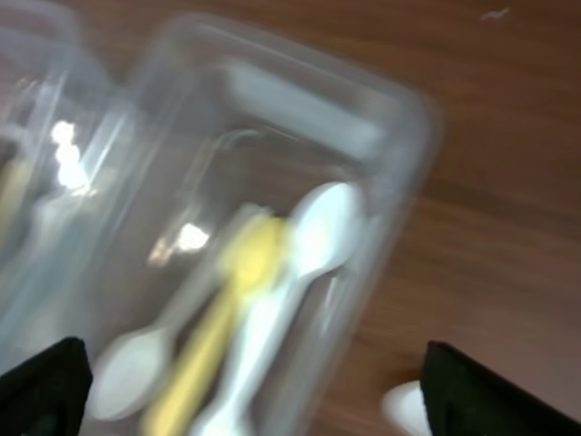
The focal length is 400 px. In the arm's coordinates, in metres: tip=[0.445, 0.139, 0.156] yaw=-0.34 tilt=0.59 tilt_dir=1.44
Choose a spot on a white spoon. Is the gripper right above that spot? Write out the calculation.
White spoon: at (328, 213)
Where the gripper would land: (292, 305)
Error right in the picture ≈ 0.024 m
Error up in the picture ≈ 0.058 m
Picture right, in the arm's axes = (cos(yaw), sin(yaw)) = (cos(-0.34), sin(-0.34)) = (0.943, -0.333)
Picture up, in the arm's axes = (-sin(yaw), cos(yaw)) = (0.333, 0.943)
Move = error right · picture right + error up · picture up = 0.024 · (0.943, -0.333) + 0.058 · (0.333, 0.943) = (0.042, 0.047) m
Goal = tip + move = (0.445, 0.139) + (0.042, 0.047) = (0.487, 0.186) m
Distance to move = √(0.042² + 0.047²) = 0.063 m
Lined up (within 0.02 m)? 0.063 ≥ 0.02, so no
